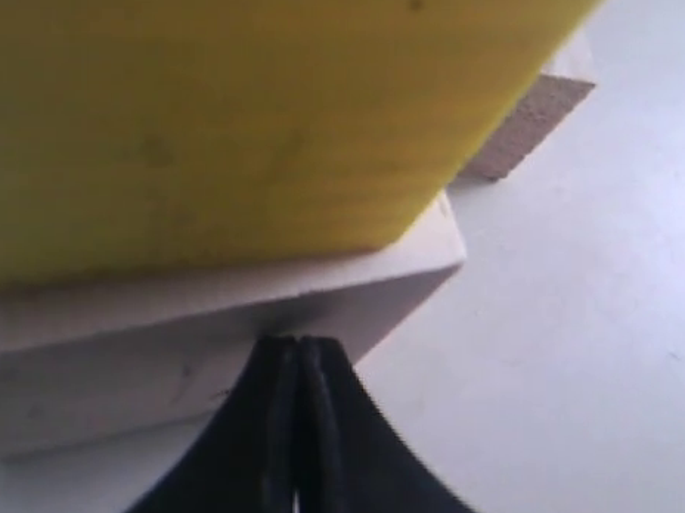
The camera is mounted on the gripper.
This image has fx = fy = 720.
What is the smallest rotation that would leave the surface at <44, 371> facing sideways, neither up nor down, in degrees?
0

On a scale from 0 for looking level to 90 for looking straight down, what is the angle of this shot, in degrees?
62

